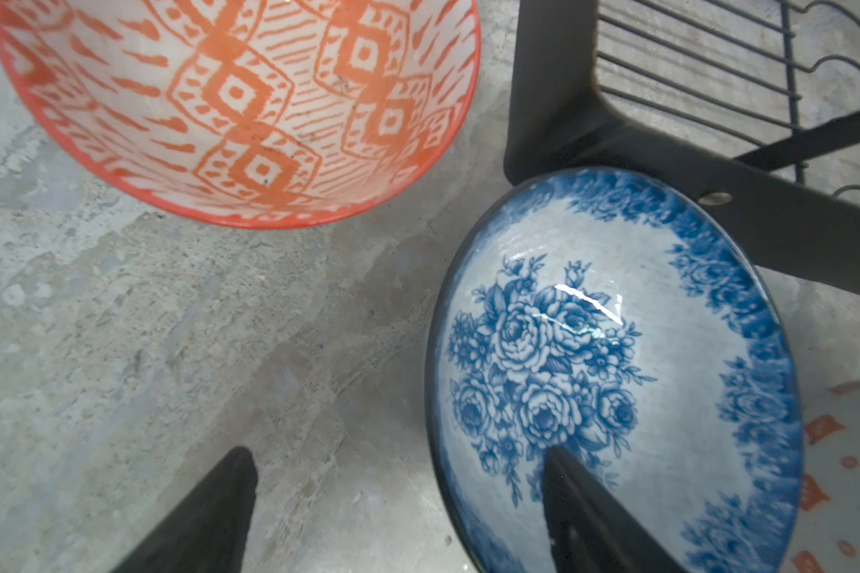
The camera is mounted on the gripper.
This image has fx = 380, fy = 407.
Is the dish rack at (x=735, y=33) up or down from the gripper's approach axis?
Up

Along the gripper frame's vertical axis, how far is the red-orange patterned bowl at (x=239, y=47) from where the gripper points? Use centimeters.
8.6cm up

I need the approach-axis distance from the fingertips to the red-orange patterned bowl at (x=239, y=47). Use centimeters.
9.5cm

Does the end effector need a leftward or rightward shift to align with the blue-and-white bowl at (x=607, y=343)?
Right

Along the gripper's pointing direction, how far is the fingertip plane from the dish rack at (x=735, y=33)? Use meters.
0.192m

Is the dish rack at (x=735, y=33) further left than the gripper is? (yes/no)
No

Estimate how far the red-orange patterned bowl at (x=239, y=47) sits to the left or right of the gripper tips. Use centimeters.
5.7cm left

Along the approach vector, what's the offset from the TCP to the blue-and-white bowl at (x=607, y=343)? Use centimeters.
5.1cm

